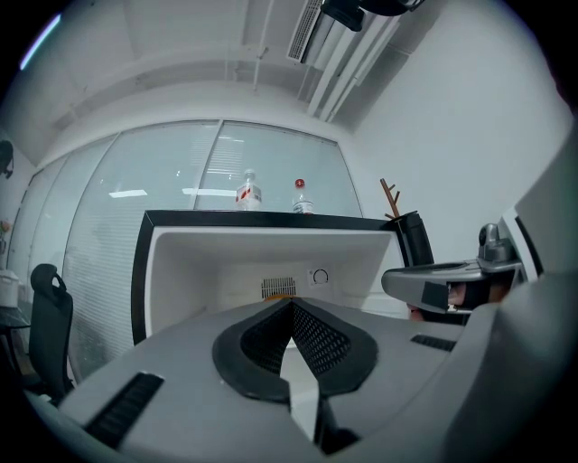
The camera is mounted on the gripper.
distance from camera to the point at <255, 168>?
approximately 78.5cm
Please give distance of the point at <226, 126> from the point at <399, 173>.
approximately 141.4cm
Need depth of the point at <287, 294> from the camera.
approximately 32.9cm
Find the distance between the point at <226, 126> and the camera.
approximately 84.9cm
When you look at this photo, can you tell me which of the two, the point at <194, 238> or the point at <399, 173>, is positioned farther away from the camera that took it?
the point at <399, 173>
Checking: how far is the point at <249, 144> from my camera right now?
approximately 84.4cm
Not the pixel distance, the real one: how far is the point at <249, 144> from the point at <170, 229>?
approximately 95.3cm
